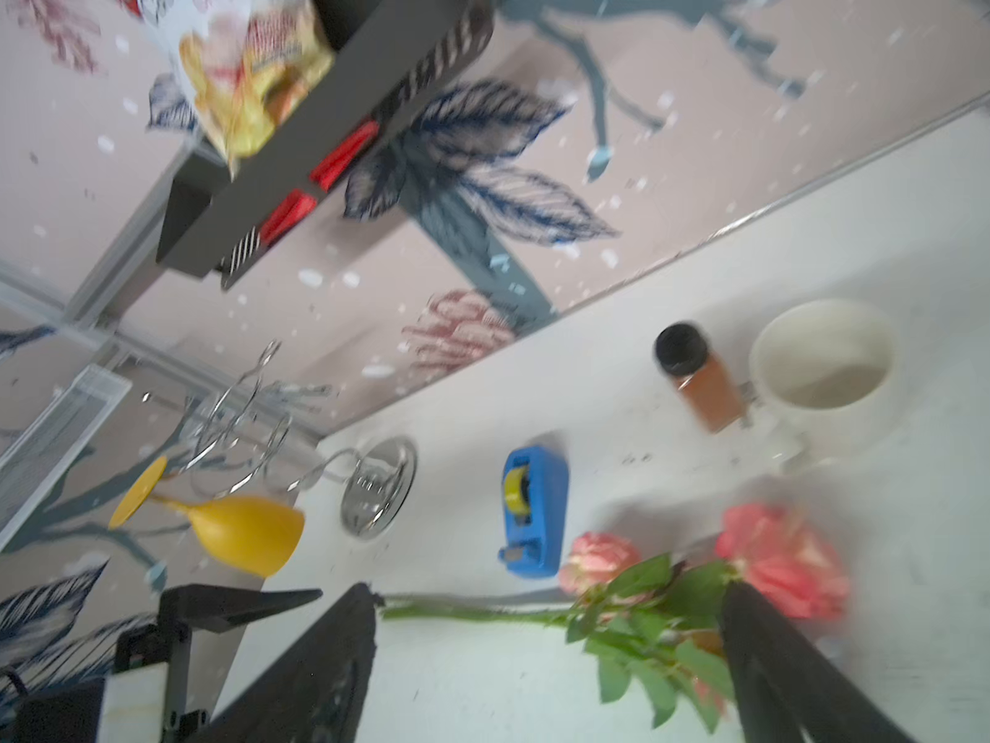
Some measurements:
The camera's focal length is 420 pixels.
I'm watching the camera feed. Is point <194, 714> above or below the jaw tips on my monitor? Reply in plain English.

Point <194, 714> appears below the jaw tips in the camera image.

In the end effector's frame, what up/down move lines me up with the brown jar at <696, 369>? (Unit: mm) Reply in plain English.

The up/down offset of the brown jar at <696, 369> from the tool axis, in the gripper's frame, is 61 millimetres down.

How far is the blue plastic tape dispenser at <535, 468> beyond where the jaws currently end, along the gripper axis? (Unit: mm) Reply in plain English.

The forward offset of the blue plastic tape dispenser at <535, 468> from the gripper's fingertips along the tool axis is 281 millimetres.

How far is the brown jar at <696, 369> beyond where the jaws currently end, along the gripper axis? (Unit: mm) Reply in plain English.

The forward offset of the brown jar at <696, 369> from the gripper's fingertips along the tool axis is 231 millimetres.

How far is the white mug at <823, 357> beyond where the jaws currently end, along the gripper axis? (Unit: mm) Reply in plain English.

The forward offset of the white mug at <823, 357> from the gripper's fingertips along the tool axis is 222 millimetres.

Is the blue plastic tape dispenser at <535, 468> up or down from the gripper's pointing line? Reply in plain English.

To aim directly at the blue plastic tape dispenser at <535, 468>, the end effector must shift, in its own frame, down.

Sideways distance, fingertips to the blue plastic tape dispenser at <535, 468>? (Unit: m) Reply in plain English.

I need to move sideways to line up with the blue plastic tape dispenser at <535, 468>, and the move is 0.019 metres left.

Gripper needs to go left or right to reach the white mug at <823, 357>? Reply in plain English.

Measured against the claw, the white mug at <823, 357> lies right.

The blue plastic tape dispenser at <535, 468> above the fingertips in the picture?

Yes.

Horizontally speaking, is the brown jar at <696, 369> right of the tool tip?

yes

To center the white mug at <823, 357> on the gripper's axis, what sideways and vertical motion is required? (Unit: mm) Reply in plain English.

To line the gripper up with the white mug at <823, 357> in its own frame, it should move 203 millimetres right and 46 millimetres down.

